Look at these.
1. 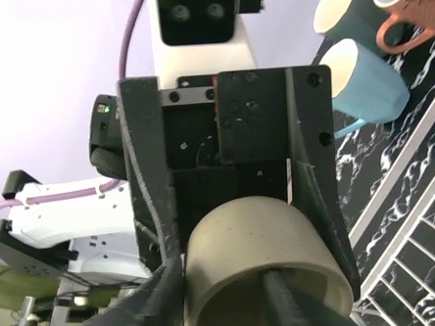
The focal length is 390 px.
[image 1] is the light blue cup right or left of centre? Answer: right
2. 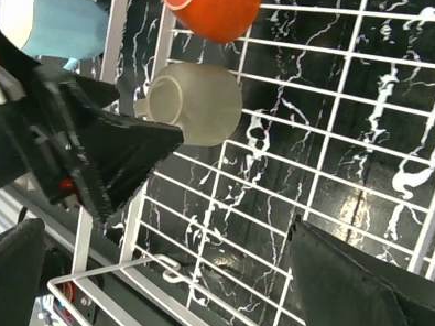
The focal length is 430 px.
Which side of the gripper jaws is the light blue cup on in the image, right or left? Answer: left
